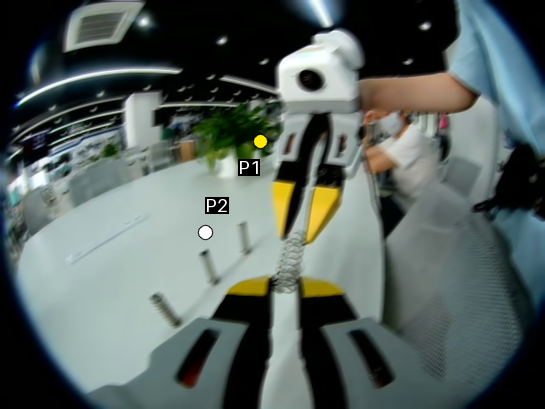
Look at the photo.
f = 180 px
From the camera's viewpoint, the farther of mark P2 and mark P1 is mark P1.
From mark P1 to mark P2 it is 46.2 cm.
